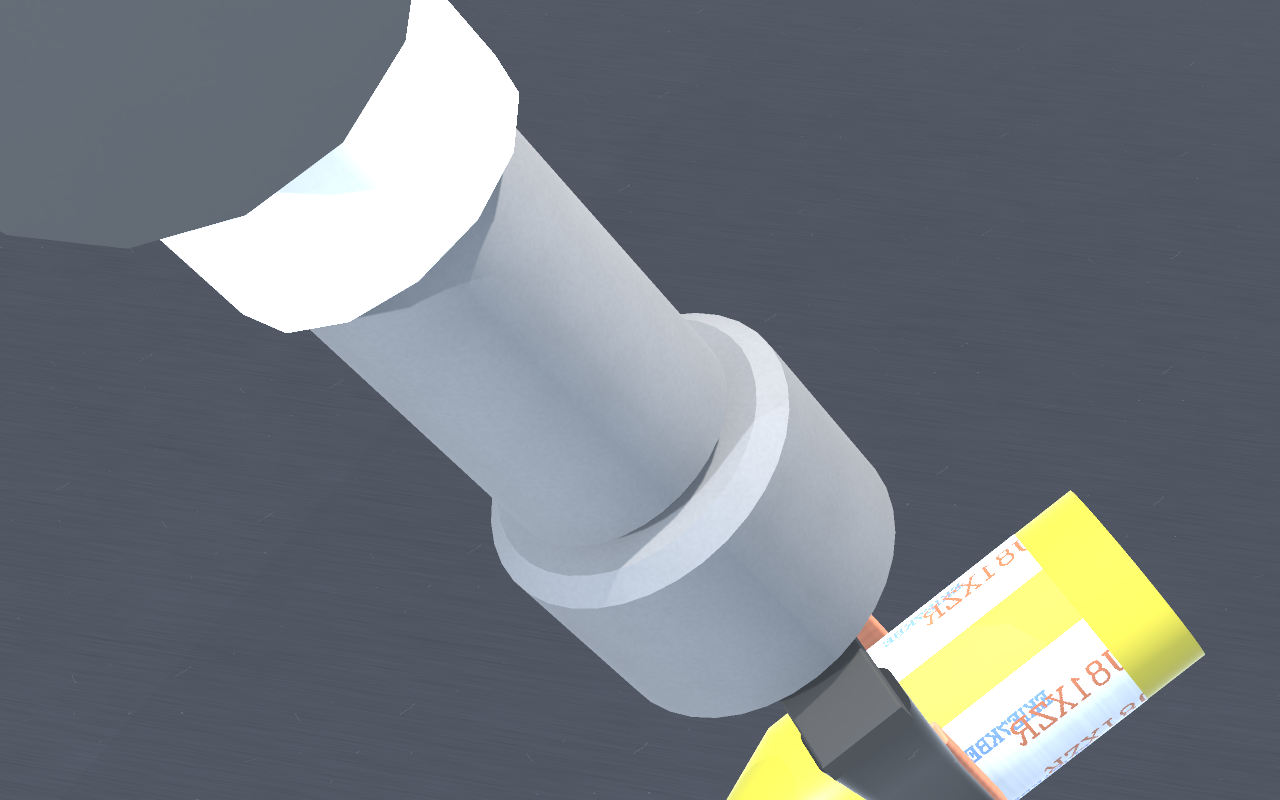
Point (791,614) has a depth from the camera of 39.0 cm.
Point (1193,94) has a depth from the camera of 219.0 cm.
Point (642,461) has a depth from the camera of 36.8 cm.
Point (49,48) has a depth from the camera of 26.9 cm.
Point (40,9) has a depth from the camera of 26.6 cm.
Point (411,534) has a depth from the camera of 170.2 cm.
Point (811,787) sits 45.7 cm from the camera.
A straight line from point (40,9) to point (49,48) would be 0.5 cm long.
